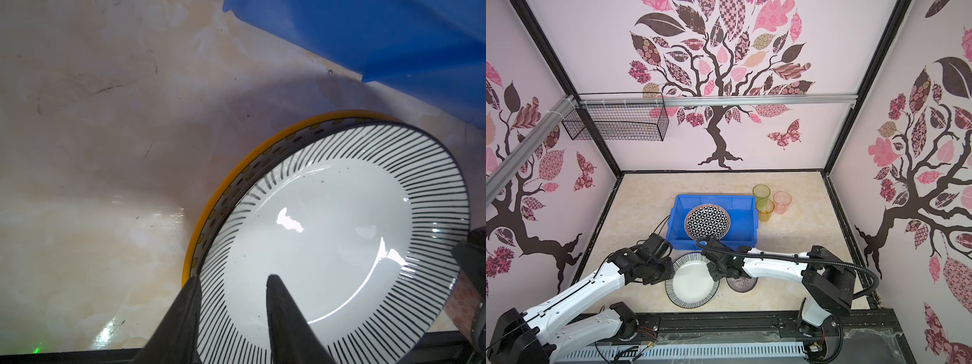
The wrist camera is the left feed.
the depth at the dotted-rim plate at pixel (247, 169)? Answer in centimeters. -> 11.0 centimeters
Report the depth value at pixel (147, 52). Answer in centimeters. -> 11.3 centimeters
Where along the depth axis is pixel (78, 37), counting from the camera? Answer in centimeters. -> 10.3 centimeters
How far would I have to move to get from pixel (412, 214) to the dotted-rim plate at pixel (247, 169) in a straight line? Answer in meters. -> 0.144 meters
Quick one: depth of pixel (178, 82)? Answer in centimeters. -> 12.2 centimeters
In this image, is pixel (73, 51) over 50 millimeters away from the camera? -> yes
